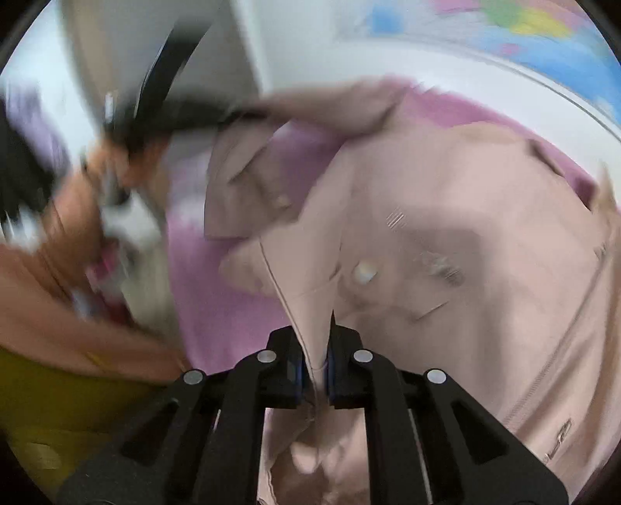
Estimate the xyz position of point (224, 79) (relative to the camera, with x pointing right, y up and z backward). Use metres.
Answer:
(-0.447, 0.927, -0.950)

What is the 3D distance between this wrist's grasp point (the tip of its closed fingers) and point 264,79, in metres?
1.342

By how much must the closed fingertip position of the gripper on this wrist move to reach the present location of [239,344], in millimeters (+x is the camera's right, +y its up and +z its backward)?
(-59, -37, -54)

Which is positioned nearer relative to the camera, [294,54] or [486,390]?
[486,390]

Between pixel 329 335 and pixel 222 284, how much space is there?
0.162 m

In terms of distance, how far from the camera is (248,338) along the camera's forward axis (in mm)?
185

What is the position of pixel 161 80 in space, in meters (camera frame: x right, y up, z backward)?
(-0.119, 0.140, -0.124)

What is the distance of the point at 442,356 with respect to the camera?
11.6 centimetres

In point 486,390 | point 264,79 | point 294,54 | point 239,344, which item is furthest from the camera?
point 264,79

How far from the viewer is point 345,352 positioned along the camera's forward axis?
3.07 inches

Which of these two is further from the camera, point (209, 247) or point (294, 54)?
point (294, 54)

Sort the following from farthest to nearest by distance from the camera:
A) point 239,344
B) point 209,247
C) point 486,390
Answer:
point 209,247 → point 239,344 → point 486,390

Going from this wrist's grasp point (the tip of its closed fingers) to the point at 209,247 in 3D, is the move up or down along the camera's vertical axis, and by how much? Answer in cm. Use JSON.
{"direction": "up", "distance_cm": 4.6}

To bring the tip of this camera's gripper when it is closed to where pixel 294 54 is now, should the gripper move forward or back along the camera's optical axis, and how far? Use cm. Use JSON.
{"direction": "forward", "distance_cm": 56.1}

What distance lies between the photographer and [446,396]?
0.162 ft

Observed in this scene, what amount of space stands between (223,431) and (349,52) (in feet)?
2.564

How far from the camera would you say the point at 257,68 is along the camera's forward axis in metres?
0.973

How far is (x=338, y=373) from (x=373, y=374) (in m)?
0.011

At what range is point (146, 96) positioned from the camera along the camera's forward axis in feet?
0.414

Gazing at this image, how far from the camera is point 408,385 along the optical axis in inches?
2.39

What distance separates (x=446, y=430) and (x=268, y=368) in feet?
0.173

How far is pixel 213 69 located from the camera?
88.1 centimetres

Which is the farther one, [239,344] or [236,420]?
[239,344]

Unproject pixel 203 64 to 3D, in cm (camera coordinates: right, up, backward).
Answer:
(-53.4, 96.6, -83.2)

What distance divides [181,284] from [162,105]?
18.2 centimetres

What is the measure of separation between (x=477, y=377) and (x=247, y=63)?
4.699ft

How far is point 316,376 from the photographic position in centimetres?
7.4
